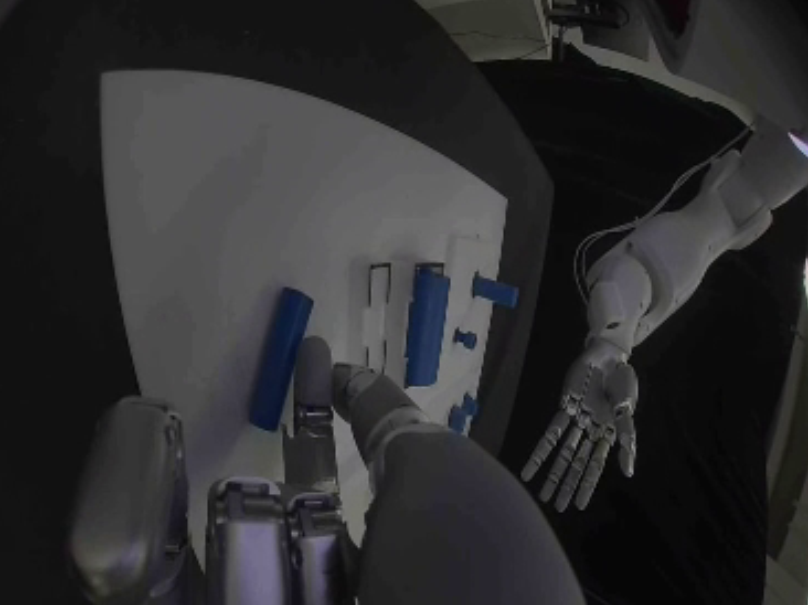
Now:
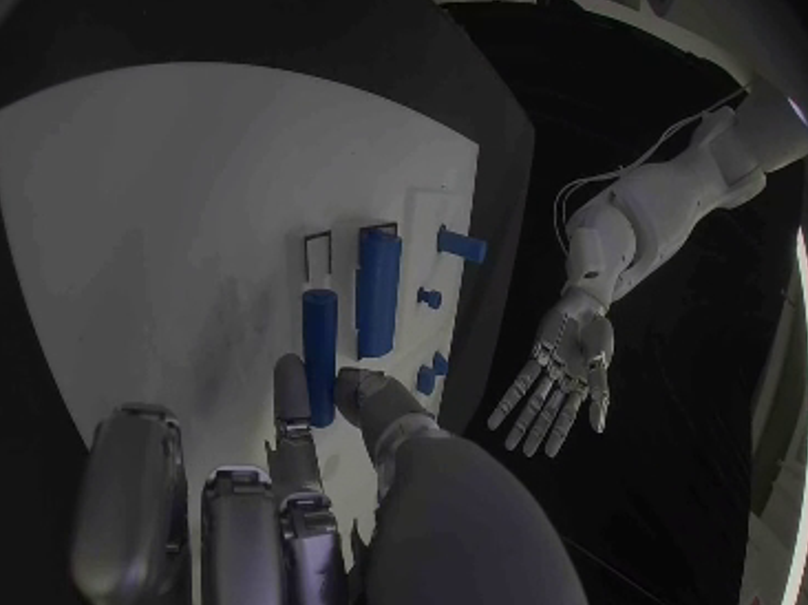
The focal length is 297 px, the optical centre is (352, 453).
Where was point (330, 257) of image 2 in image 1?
[388, 287]
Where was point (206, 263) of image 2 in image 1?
[282, 274]
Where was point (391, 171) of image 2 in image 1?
[437, 215]
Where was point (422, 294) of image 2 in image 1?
[458, 335]
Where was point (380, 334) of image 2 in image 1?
[427, 365]
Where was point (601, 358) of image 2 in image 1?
[627, 405]
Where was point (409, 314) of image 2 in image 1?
[446, 352]
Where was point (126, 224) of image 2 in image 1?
[216, 219]
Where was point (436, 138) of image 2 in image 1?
[472, 188]
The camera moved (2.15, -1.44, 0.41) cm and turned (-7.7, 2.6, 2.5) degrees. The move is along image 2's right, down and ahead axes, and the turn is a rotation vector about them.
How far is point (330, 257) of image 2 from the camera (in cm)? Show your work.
In image 1: (388, 287)
Lens distortion: too large to triangulate
Estimated depth ≈ 14.6 cm
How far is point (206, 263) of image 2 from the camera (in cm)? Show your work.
In image 1: (282, 274)
Lens distortion: too large to triangulate
Estimated depth ≈ 10.7 cm
